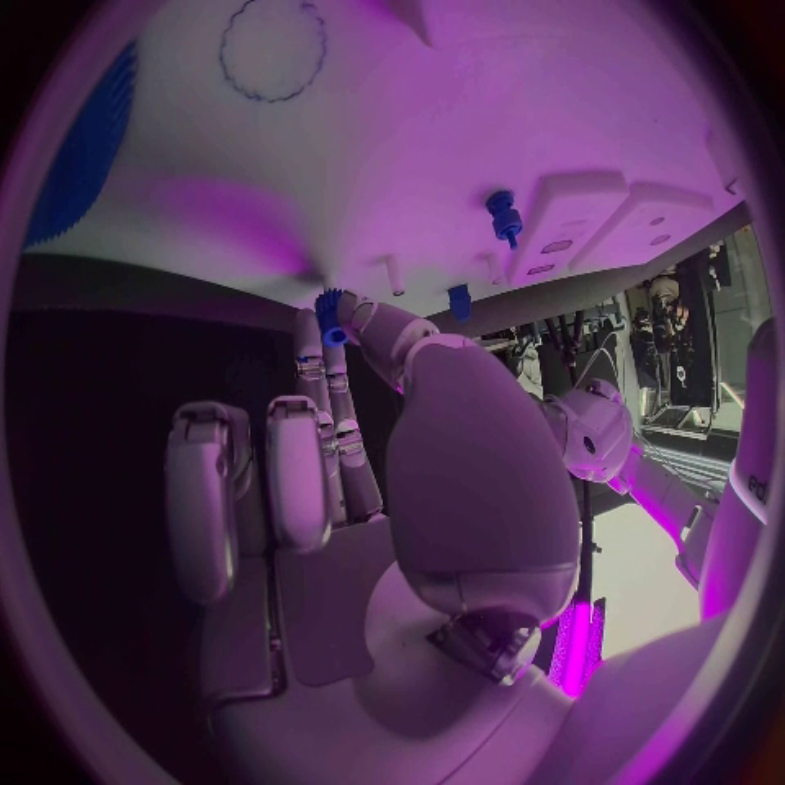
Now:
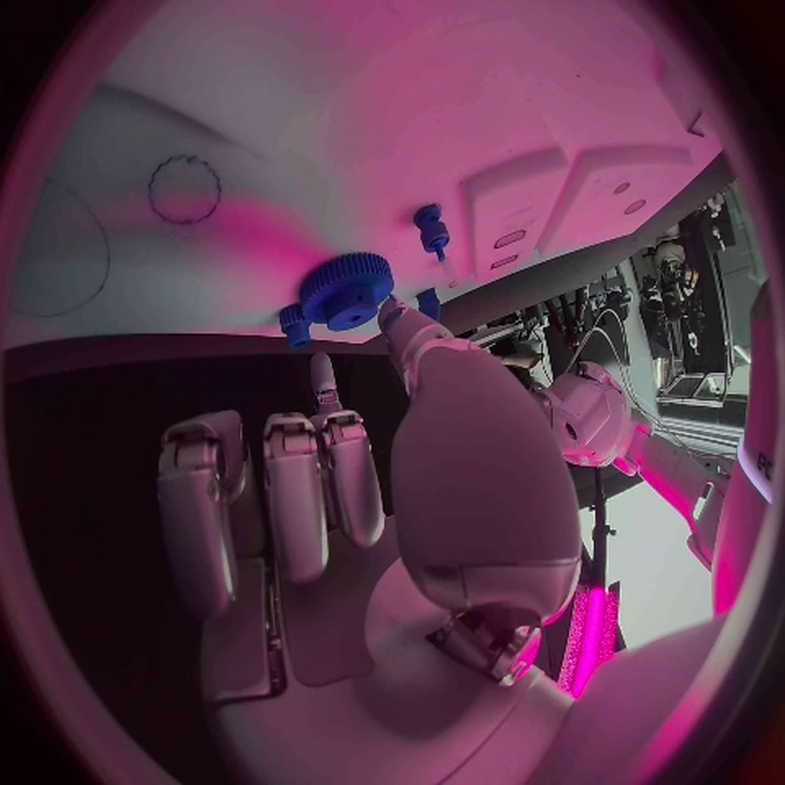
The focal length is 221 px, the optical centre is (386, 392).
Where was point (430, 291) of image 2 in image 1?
[463, 287]
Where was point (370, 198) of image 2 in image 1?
[461, 162]
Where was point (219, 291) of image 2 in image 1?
[252, 228]
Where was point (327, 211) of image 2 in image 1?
[416, 159]
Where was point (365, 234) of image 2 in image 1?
[437, 203]
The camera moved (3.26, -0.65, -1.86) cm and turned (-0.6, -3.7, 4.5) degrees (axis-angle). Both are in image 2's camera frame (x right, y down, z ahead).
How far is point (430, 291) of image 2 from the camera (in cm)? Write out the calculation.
Match in image 1: (463, 287)
Lens distortion: too large to triangulate
Estimated depth: about 19.7 cm
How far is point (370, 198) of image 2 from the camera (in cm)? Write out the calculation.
Match in image 1: (461, 162)
Lens distortion: too large to triangulate
Estimated depth: about 7.8 cm
